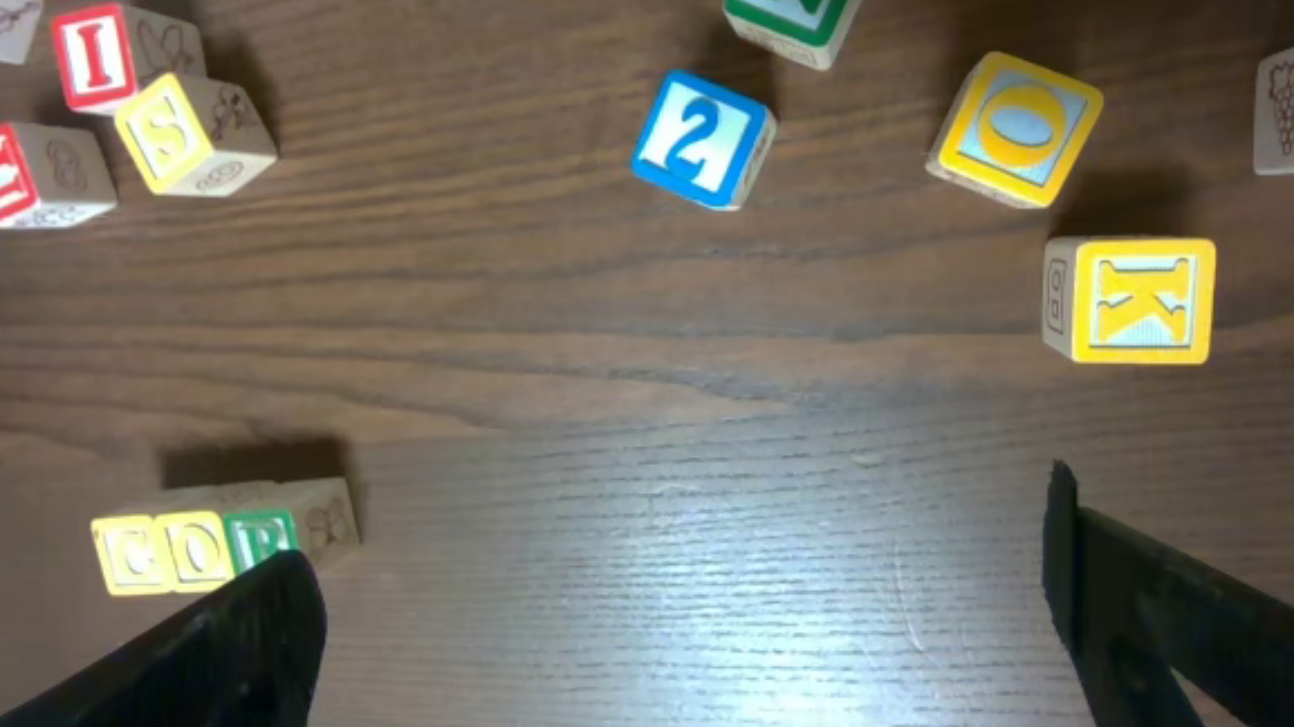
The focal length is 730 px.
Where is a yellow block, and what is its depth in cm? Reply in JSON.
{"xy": [158, 124], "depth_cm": 23.5}
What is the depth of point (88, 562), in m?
0.313
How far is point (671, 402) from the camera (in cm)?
24.0
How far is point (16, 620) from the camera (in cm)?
32.8
